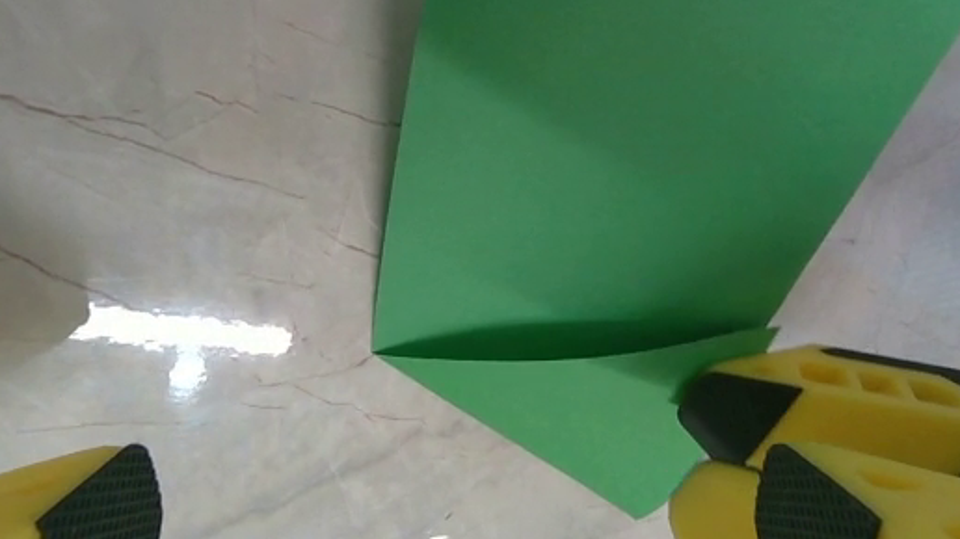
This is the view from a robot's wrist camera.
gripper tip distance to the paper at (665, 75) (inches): 2.8
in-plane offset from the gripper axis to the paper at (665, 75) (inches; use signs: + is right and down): (1.3, -1.6)
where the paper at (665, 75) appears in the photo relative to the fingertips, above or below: above
